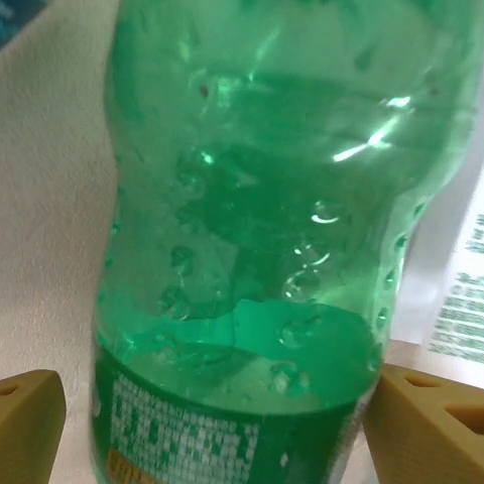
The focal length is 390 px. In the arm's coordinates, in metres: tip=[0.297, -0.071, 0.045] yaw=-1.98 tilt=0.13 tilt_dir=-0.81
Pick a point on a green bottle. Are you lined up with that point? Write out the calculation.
Green bottle: pixel (287, 133)
Spot straight below the gripper: (208, 382)
Gap right in the picture ≈ 0.018 m
Gap up in the picture ≈ 0.057 m
Picture right, in the arm's axes = (cos(yaw), sin(yaw)) = (cos(-1.98), sin(-1.98)) = (-0.398, -0.917)
Picture up, in the arm's axes = (-sin(yaw), cos(yaw)) = (0.917, -0.398)
Move = gap right × picture right + gap up × picture up = 0.018 × (-0.398, -0.917) + 0.057 × (0.917, -0.398) = (0.045, -0.039) m
Target = tip + move = (0.297, -0.071) + (0.045, -0.039) = (0.342, -0.110) m
Length of the move = √(0.045² + (-0.039)²) = 0.060 m
Lined up (within 0.02 m)? 0.060 ≥ 0.02, so no
